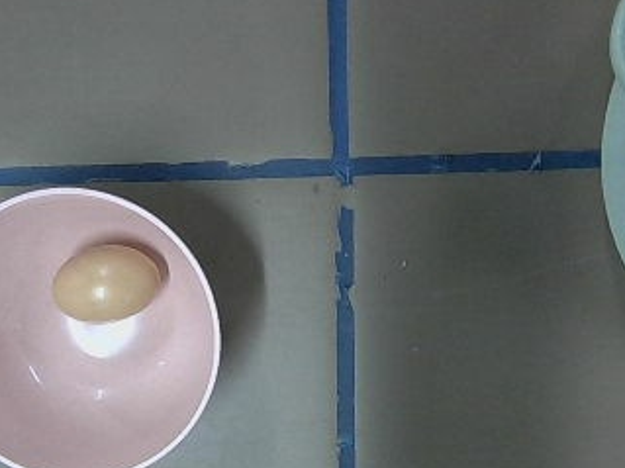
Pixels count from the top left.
Tell me how far into the scene the pink bowl at (73, 418) sits, measured from the camera.

About 488 mm.

Tell me how far into the scene the brown egg at (106, 282) sits, measured from the camera.

About 477 mm.

Tell me how far into the scene the point at (428, 271) sits, measured from the camera.

About 507 mm.

Tell me how far into the scene the point at (183, 190) sits, measured from the camera.

About 506 mm.

Tell me how far into the scene the point at (318, 2) sits, measured from the camera.

About 499 mm.

Tell me how far into the scene the point at (412, 363) sits, measured from the camera.

About 510 mm.

